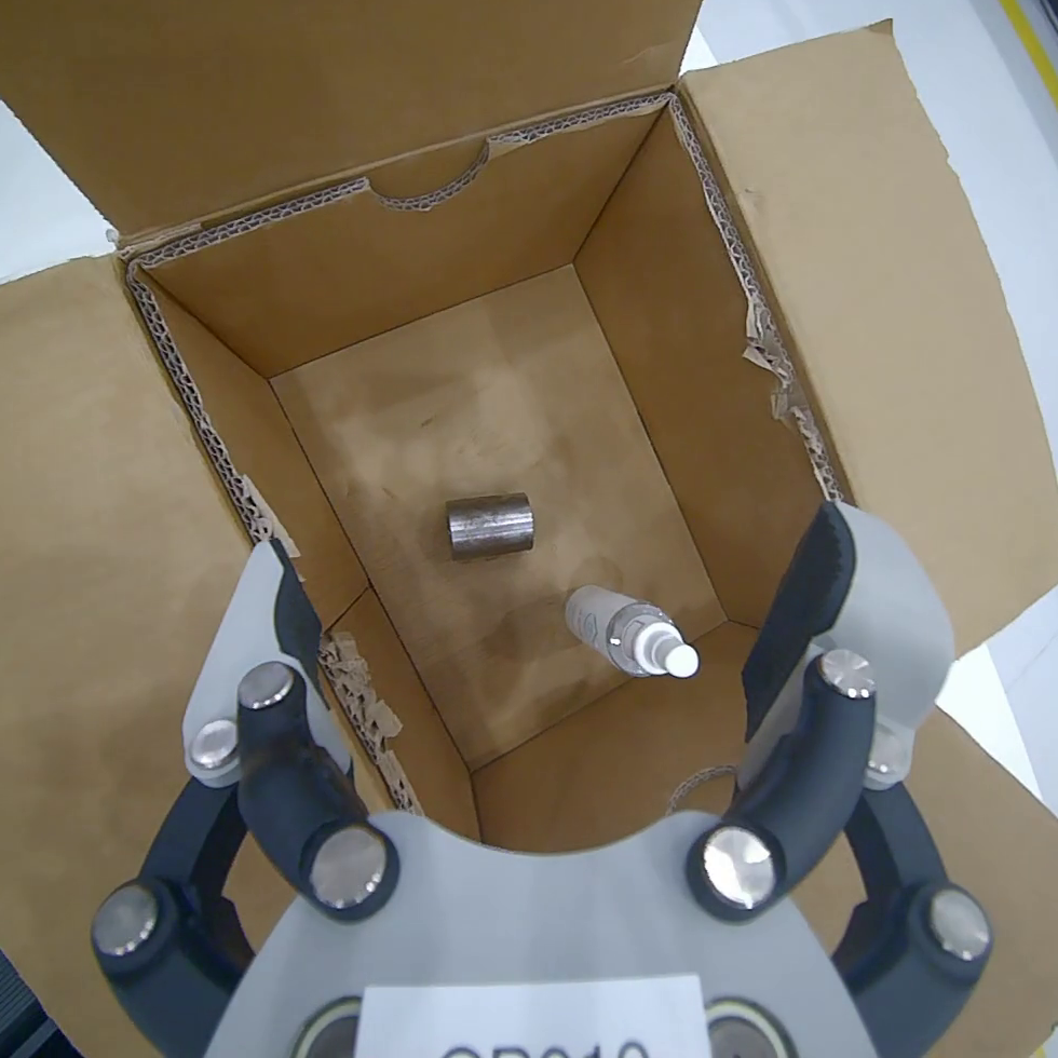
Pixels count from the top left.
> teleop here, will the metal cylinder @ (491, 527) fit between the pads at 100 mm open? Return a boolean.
true
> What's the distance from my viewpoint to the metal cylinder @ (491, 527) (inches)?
12.5 in
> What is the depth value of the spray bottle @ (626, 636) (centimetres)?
26.0 cm
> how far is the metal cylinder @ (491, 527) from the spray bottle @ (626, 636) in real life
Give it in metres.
0.107 m
